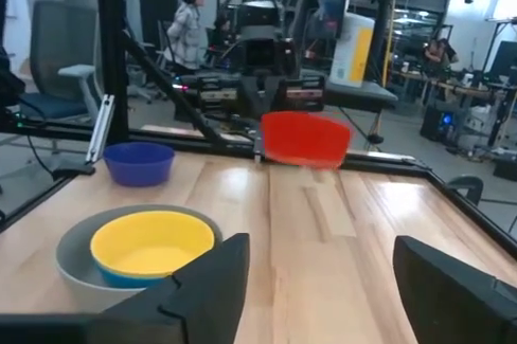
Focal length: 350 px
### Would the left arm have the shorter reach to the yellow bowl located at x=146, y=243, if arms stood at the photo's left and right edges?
yes

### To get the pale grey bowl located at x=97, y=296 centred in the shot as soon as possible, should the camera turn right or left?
left

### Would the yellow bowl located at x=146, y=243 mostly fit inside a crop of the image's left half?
yes

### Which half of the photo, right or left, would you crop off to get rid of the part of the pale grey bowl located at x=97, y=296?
left

